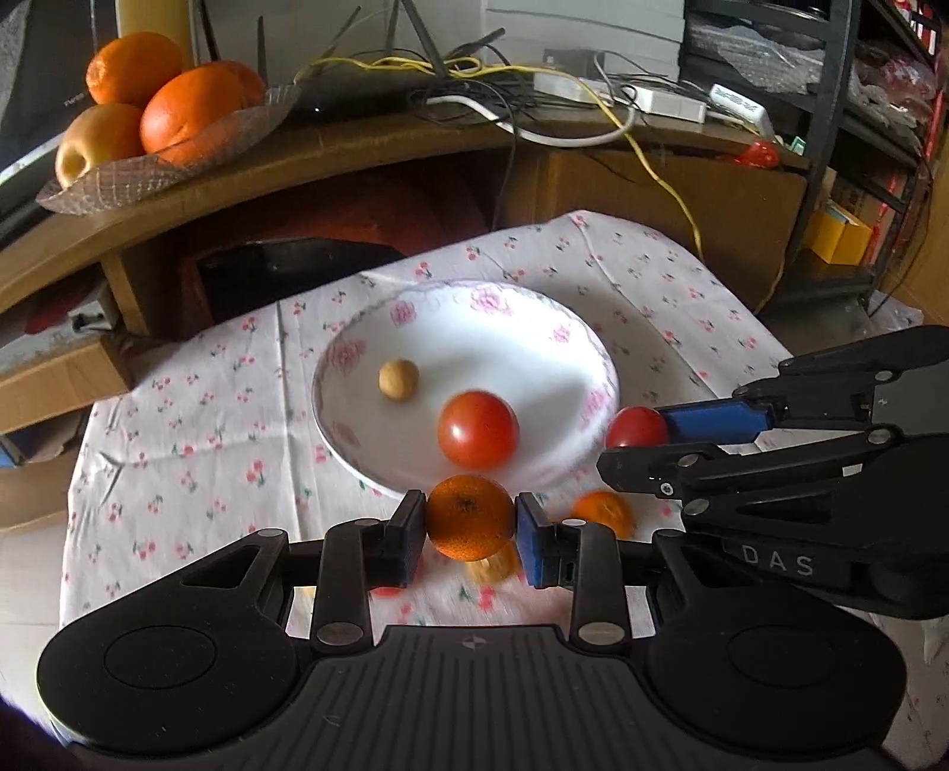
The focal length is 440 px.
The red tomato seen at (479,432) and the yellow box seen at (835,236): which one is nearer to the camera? The red tomato
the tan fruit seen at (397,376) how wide 0.9 inches
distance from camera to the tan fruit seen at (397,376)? 10.4 inches
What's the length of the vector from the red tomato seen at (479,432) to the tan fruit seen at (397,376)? 2.8 inches
